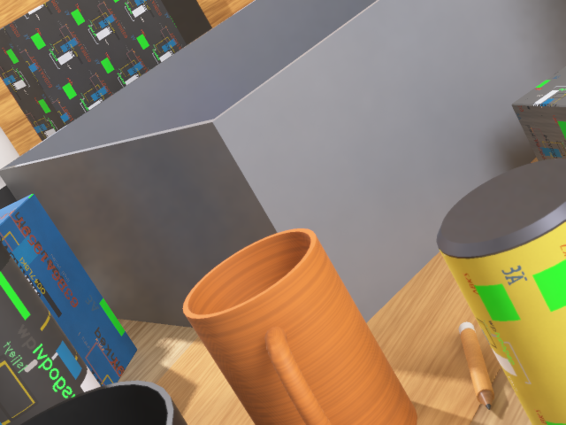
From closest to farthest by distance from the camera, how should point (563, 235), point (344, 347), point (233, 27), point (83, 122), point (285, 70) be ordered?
point (563, 235) → point (344, 347) → point (285, 70) → point (83, 122) → point (233, 27)

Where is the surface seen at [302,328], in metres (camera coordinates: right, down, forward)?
(0.010, 0.056, 0.469)

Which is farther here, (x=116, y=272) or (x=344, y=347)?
(x=116, y=272)

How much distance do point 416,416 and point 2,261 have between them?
0.885 feet

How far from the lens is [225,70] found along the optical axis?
1059 mm

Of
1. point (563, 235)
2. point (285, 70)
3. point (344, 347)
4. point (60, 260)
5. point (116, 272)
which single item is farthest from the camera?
point (116, 272)

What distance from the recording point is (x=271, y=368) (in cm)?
47.3

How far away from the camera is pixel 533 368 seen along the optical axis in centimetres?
42.0

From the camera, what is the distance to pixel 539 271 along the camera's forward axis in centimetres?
39.5

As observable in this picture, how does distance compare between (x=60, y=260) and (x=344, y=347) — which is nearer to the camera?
(x=344, y=347)

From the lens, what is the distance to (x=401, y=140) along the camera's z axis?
0.673 meters

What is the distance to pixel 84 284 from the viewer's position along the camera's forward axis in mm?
792

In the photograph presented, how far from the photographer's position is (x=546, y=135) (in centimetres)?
65.1

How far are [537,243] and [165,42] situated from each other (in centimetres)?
75.1

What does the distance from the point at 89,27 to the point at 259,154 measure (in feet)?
1.547

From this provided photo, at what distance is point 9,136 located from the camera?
301.8 centimetres

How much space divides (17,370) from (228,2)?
2.612m

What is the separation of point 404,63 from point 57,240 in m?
0.311

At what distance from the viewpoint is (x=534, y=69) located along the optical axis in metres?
0.752

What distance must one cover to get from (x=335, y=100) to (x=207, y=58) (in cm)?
43.1

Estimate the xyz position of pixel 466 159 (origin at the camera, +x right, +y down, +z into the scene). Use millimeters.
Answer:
(133, -38, 707)

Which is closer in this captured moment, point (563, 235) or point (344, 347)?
point (563, 235)

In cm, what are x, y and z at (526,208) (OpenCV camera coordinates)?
(10.1, -0.2, 40.8)
